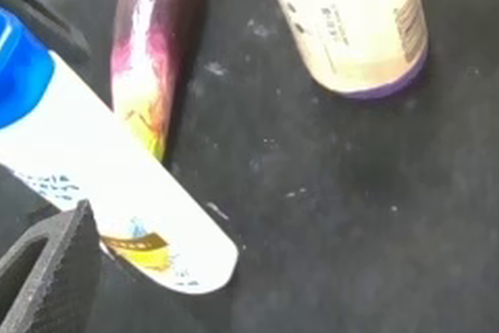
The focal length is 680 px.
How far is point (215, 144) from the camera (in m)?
0.37
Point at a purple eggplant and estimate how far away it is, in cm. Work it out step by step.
Position in the image: (152, 28)
Endpoints: (114, 41), (192, 51)
Apparent size = sqrt((192 - 114)**2 + (51 - 41)**2) = 79 px
Physical size ~ 4.5 cm
Distance = focal length * physical size / apparent size = 680 * 4.5 / 79 = 38.7 cm
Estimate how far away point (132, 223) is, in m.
0.27
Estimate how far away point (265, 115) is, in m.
0.37
